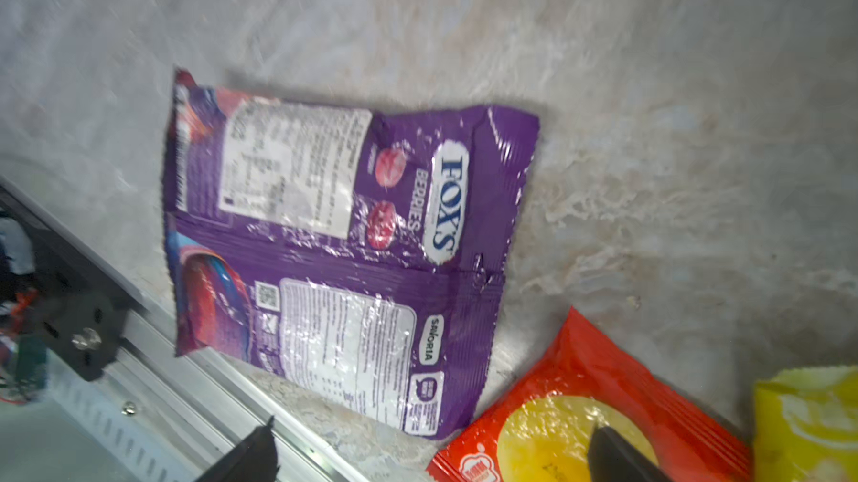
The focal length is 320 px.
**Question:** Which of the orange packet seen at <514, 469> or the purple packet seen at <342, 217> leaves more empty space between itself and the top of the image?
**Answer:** the orange packet

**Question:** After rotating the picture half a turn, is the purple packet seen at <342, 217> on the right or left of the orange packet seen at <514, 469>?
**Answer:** right

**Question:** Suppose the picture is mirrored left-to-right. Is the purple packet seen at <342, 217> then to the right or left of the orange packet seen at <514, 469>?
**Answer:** right

